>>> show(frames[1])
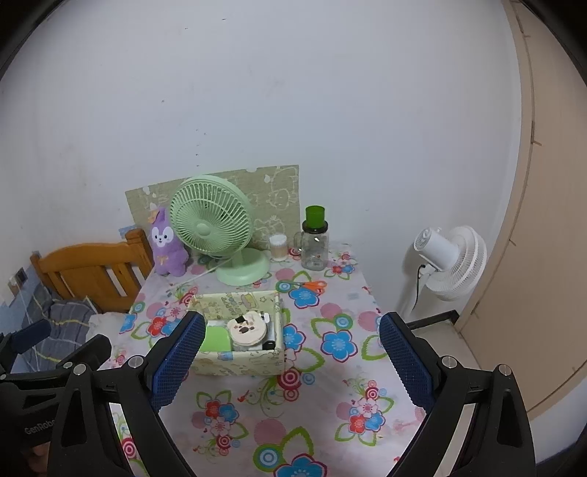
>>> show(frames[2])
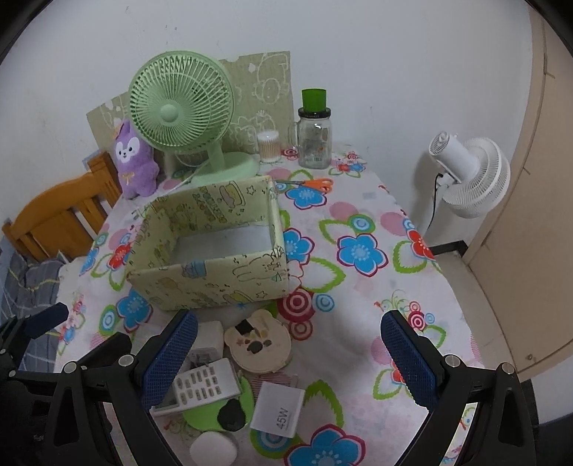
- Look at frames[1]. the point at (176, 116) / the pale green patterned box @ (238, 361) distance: 0.665 m
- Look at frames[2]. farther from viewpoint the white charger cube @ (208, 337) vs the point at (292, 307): the point at (292, 307)
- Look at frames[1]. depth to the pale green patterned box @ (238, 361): 0.365 m
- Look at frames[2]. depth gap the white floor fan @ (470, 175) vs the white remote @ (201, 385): 0.320 m
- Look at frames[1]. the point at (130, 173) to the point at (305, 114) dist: 0.603 m
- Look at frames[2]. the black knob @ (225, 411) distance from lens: 0.190 m
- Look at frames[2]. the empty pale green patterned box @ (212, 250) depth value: 0.364 m
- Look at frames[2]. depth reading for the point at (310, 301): 0.296 m
